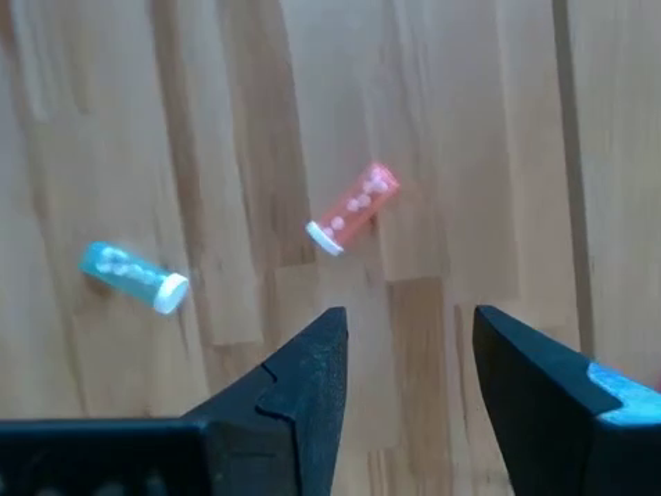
In the real world, the longest dimension of the pink bottle at pixel <333, 230> is about 64 millimetres.
The estimated width of the pink bottle at pixel <333, 230> is 23 millimetres.
The 3D distance between the pink bottle at pixel <333, 230> and the white cap at pixel <173, 288> comes to 112 millimetres.
